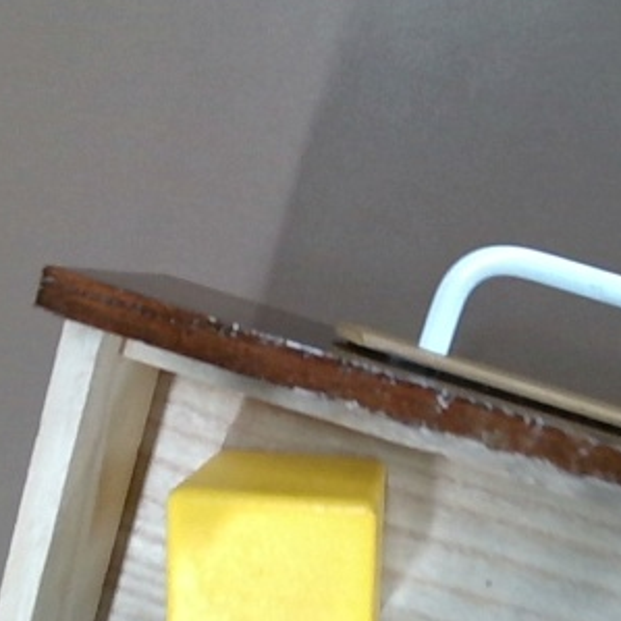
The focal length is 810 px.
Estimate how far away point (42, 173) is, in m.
0.345
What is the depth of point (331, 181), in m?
0.332
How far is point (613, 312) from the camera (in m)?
0.329
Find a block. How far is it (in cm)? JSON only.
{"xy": [273, 574], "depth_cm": 19.0}
